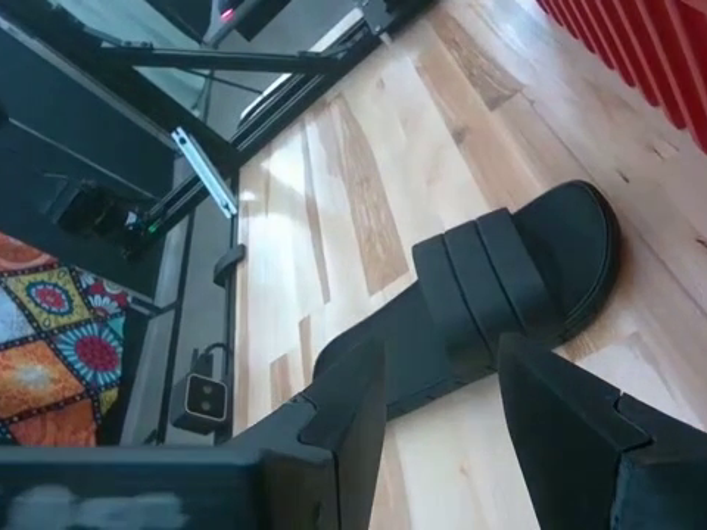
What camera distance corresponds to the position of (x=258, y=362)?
1.647 feet

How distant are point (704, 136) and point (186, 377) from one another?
1.533ft

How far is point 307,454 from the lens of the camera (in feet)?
0.184

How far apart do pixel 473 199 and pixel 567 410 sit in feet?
1.170

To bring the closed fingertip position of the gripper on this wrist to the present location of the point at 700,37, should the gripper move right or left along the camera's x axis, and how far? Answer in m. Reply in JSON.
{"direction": "right", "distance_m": 0.123}

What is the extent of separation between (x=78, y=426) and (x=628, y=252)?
223.4 centimetres

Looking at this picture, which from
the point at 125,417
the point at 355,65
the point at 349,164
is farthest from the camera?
the point at 125,417

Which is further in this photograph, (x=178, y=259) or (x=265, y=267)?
(x=178, y=259)

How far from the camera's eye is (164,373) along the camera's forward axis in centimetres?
240.7

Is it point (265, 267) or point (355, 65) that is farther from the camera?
point (355, 65)

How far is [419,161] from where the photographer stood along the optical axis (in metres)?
0.487

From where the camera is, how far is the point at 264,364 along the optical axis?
1.623 ft

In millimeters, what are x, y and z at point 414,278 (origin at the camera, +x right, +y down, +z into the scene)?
(54, 12, 411)

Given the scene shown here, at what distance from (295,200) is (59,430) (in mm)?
1844

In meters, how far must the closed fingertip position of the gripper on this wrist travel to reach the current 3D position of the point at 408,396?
0.228

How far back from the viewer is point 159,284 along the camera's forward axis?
2868 millimetres

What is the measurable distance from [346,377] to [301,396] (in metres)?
0.011

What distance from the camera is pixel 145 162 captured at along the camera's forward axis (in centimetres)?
334.5

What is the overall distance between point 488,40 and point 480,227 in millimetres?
298

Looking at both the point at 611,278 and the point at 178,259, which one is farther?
the point at 178,259

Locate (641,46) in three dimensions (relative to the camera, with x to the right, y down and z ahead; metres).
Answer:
(0.167, -0.127, 0.262)

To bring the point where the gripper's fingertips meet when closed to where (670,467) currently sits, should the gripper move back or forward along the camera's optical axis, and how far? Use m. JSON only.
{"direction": "back", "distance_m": 0.061}

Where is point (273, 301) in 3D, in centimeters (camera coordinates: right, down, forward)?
(-8.8, 4.0, 54.2)

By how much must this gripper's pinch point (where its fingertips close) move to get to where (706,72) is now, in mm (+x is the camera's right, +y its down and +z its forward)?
(139, -106, 94)

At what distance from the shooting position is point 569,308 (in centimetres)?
27.9

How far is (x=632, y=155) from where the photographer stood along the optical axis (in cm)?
32.3

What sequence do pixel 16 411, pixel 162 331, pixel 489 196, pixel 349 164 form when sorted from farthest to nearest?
pixel 162 331 > pixel 16 411 > pixel 349 164 > pixel 489 196
